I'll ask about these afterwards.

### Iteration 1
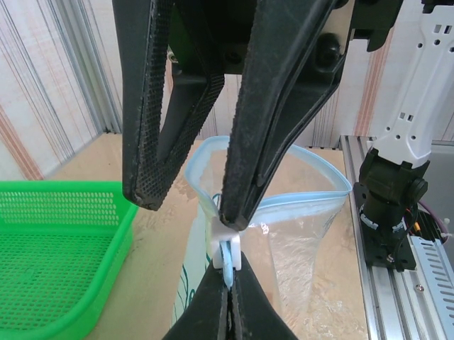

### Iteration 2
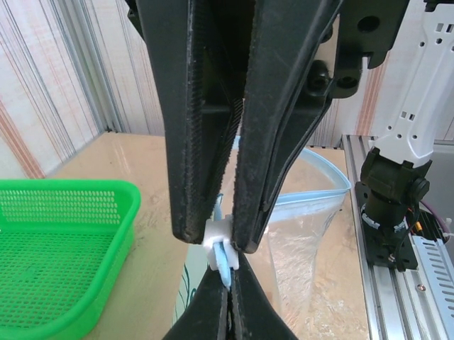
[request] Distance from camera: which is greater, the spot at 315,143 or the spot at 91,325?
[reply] In this photo, of the spot at 315,143 and the spot at 91,325, the more distant one is the spot at 315,143.
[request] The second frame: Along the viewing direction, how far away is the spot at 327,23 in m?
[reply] Looking through the camera, the spot at 327,23 is about 0.066 m away.
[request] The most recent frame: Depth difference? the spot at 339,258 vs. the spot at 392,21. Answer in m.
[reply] Along the optical axis, the spot at 339,258 is offset behind the spot at 392,21 by 0.349 m.
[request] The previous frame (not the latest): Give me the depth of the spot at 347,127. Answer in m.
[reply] In camera coordinates, the spot at 347,127 has a depth of 0.733 m.
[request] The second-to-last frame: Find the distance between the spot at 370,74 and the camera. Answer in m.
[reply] The range from the camera to the spot at 370,74 is 0.647 m.
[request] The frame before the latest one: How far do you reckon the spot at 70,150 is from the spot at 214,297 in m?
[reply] The segment joining the spot at 70,150 and the spot at 214,297 has a length of 0.857 m.
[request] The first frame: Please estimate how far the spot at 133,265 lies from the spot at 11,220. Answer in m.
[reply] The straight-line distance between the spot at 133,265 and the spot at 11,220 is 0.284 m.
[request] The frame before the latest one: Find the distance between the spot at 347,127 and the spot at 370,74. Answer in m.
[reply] The straight-line distance between the spot at 347,127 and the spot at 370,74 is 0.143 m.
